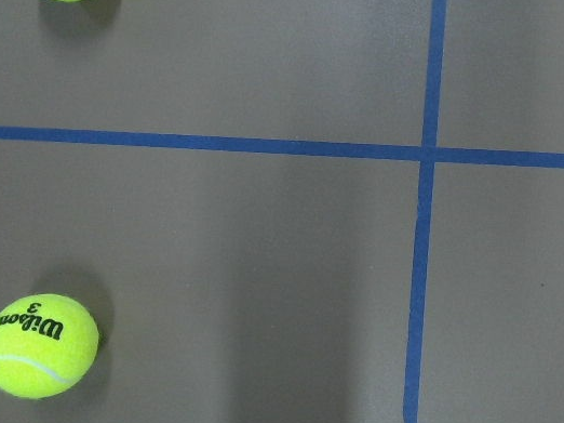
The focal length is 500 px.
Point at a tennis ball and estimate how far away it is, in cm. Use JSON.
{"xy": [42, 340], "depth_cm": 31.6}
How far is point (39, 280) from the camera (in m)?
0.38
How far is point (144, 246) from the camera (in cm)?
37.1
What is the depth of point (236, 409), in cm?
36.1
